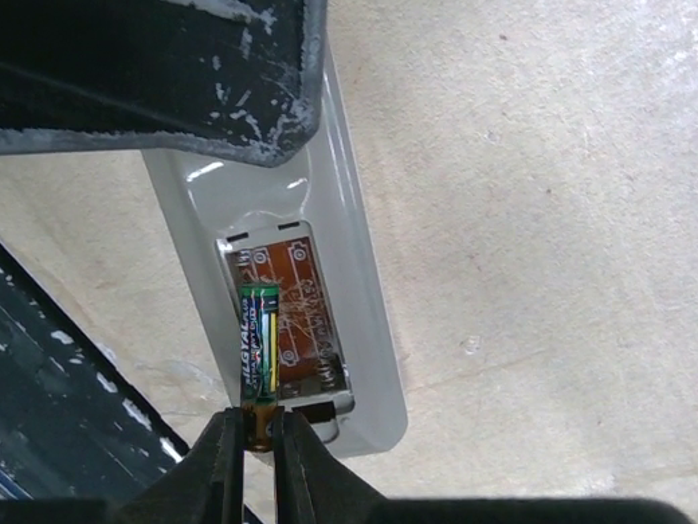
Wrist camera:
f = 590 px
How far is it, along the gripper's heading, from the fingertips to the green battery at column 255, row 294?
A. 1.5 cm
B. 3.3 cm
A.
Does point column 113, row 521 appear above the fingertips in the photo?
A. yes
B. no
B.
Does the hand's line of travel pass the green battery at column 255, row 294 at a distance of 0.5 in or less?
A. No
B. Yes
A.
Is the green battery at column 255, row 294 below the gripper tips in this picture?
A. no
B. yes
A.
